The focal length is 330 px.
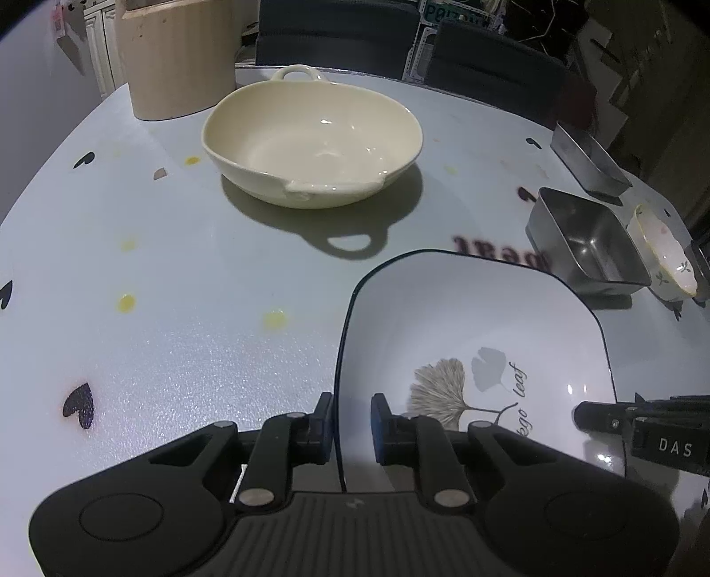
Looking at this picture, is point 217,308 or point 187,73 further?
point 187,73

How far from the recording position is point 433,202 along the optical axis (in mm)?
280

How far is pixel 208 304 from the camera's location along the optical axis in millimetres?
201

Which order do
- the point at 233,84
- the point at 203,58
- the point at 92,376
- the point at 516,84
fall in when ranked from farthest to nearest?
the point at 516,84 > the point at 233,84 > the point at 203,58 > the point at 92,376

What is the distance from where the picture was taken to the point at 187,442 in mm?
82

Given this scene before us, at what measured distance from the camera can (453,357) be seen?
0.20 m

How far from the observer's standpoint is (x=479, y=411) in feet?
0.61

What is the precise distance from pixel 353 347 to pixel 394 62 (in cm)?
82.6

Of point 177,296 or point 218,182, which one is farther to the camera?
point 218,182

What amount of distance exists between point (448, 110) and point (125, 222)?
430 millimetres

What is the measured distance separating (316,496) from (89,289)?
237mm

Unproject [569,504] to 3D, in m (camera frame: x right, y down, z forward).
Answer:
(0.044, 0.037, 0.050)

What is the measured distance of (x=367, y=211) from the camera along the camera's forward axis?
26.0 centimetres

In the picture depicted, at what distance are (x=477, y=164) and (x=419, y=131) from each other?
12.6 centimetres

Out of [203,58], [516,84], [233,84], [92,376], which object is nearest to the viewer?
[92,376]

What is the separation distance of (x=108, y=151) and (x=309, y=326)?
326 millimetres

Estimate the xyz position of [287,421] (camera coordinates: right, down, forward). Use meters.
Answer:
(-0.021, 0.030, 0.099)

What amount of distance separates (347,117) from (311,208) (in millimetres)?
136

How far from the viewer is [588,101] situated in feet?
4.26

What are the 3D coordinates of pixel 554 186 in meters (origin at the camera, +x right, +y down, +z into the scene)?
(0.261, -0.180, 0.351)

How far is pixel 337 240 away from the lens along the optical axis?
0.24m

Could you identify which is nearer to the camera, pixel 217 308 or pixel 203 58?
pixel 217 308

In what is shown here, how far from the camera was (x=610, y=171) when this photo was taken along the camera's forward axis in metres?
0.38
